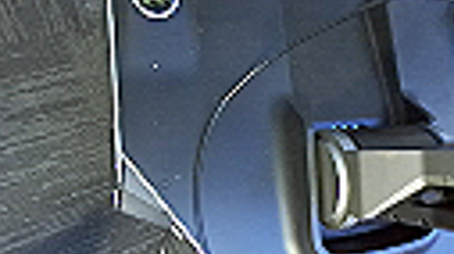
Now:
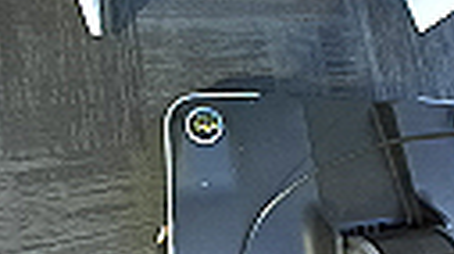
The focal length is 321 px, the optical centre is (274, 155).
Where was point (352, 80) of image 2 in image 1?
out of view
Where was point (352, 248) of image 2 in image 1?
[323, 140]
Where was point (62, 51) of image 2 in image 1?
out of view
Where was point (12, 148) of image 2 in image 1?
out of view
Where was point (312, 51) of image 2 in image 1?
out of view
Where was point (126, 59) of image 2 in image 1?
out of view
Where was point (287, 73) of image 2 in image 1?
out of view
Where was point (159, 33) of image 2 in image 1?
out of view
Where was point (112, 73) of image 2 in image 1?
out of view
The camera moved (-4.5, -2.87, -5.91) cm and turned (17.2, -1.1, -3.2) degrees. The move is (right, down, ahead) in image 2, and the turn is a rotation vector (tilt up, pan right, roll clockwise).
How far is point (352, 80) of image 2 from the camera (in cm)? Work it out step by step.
Same point in image 1: out of view, so can't triangulate
Depth by eye ~ 99.1 cm
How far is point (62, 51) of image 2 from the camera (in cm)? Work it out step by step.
Same point in image 1: out of view, so can't triangulate
Depth by eye ~ 70.8 cm
